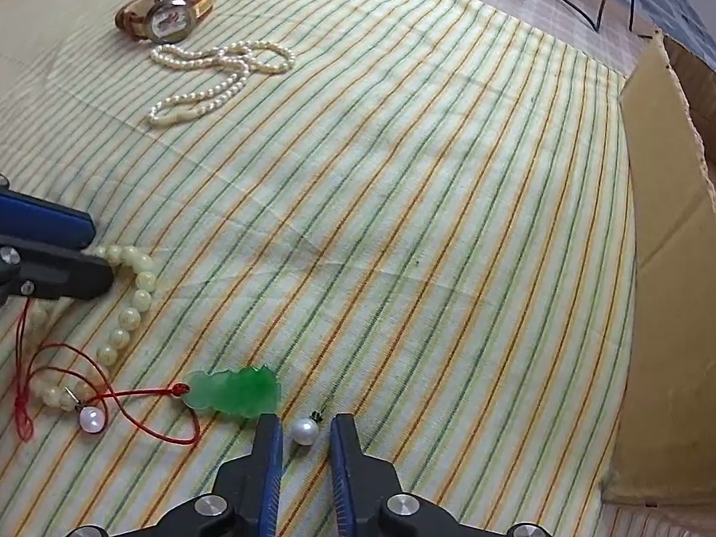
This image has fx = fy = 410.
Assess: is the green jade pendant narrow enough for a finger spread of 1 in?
Yes
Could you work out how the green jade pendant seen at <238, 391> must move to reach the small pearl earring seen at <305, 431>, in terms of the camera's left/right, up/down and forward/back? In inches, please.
0.8 in right, 0.4 in down, 0.2 in back
